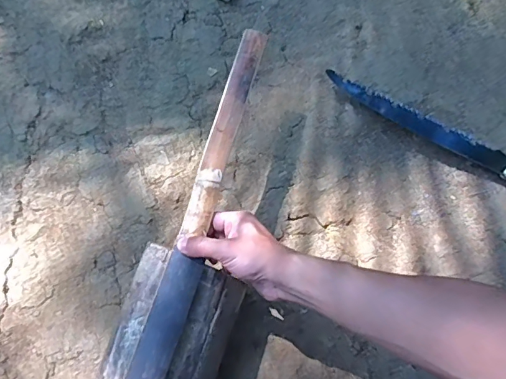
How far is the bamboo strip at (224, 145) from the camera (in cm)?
53.6
